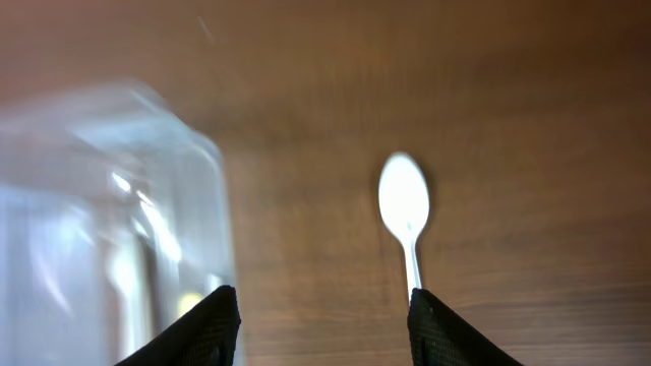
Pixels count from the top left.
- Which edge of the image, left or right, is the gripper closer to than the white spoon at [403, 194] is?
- Left
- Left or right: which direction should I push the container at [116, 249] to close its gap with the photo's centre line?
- Right
